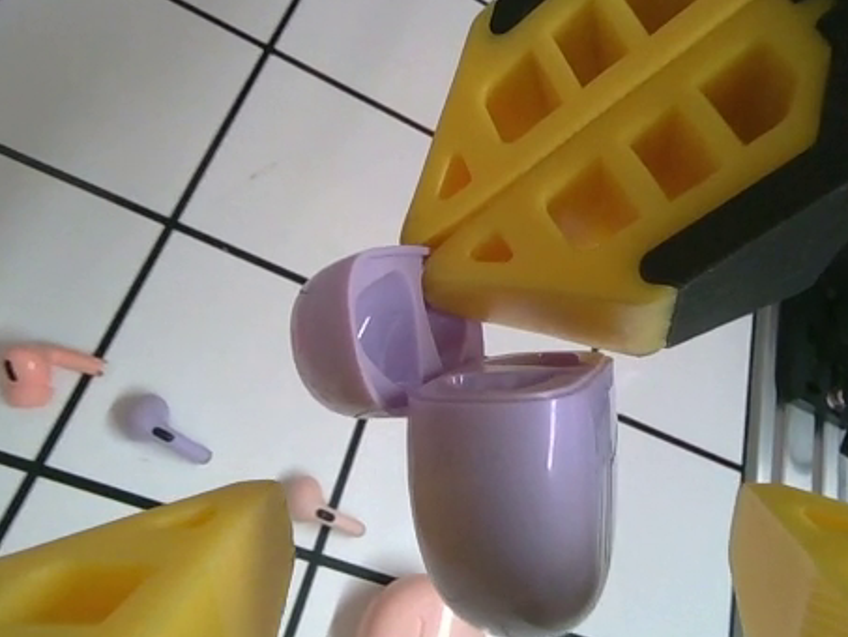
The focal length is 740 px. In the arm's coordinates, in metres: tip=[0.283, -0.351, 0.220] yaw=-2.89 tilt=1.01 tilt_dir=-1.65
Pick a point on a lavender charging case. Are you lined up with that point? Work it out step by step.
Lavender charging case: at (511, 431)
Going straight down, the gripper lands at: (512, 517)
Gap right in the image ~ -0.011 m
Gap up in the image ~ 0.006 m
Image right, in the arm's axes = (cos(yaw), sin(yaw)) = (cos(-2.89), sin(-2.89)) = (-0.969, -0.249)
Image up, in the arm's axes = (-sin(yaw), cos(yaw)) = (0.249, -0.969)
Move = gap right * image right + gap up * image up = -0.011 * (-0.969, -0.249) + 0.006 * (0.249, -0.969) = (0.012, -0.003) m
Target = tip + move = (0.283, -0.351) + (0.012, -0.003) = (0.295, -0.354) m
Distance to move = sqrt(0.012**2 + (-0.003)**2) = 0.012 m
Lined up (within 0.02 m)? 0.012 < 0.02, so yes
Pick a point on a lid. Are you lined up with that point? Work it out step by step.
Lid: at (369, 341)
Going straight down, the gripper lands at: (512, 517)
Gap right in the image ~ -0.022 m
Gap up in the image ~ 0.017 m
Image right, in the arm's axes = (cos(yaw), sin(yaw)) = (cos(-2.89), sin(-2.89)) = (-0.969, -0.249)
Image up, in the arm's axes = (-sin(yaw), cos(yaw)) = (0.249, -0.969)
Move = gap right * image right + gap up * image up = -0.022 * (-0.969, -0.249) + 0.017 * (0.249, -0.969) = (0.026, -0.011) m
Target = tip + move = (0.283, -0.351) + (0.026, -0.011) = (0.309, -0.362) m
Distance to move = sqrt(0.026**2 + (-0.011)**2) = 0.028 m
Lined up (within 0.02 m)? 0.028 >= 0.02, so no
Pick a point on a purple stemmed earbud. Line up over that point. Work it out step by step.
Purple stemmed earbud: at (145, 416)
Going straight down, the gripper lands at: (512, 517)
Gap right in the image ~ -0.040 m
Gap up in the image ~ 0.052 m
Image right, in the arm's axes = (cos(yaw), sin(yaw)) = (cos(-2.89), sin(-2.89)) = (-0.969, -0.249)
Image up, in the arm's axes = (-sin(yaw), cos(yaw)) = (0.249, -0.969)
Move = gap right * image right + gap up * image up = -0.040 * (-0.969, -0.249) + 0.052 * (0.249, -0.969) = (0.052, -0.040) m
Target = tip + move = (0.283, -0.351) + (0.052, -0.040) = (0.335, -0.391) m
Distance to move = sqrt(0.052**2 + (-0.040)**2) = 0.066 m
Lined up before the move (within 0.02 m)? 0.066 >= 0.02, so no
